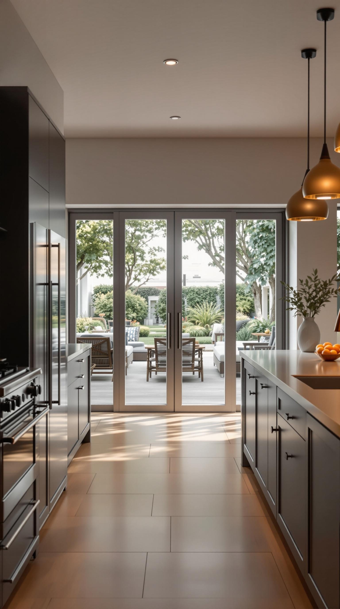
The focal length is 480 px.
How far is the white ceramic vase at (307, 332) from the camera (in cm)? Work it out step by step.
Endpoints: (308, 317), (308, 352)
Actual span ≈ 28.8 cm
Span in the image = 352 − 317 = 35 px
Distance = focal length × actual span ÷ span in the image = 480 × 28.8 ÷ 35 = 395.0 cm
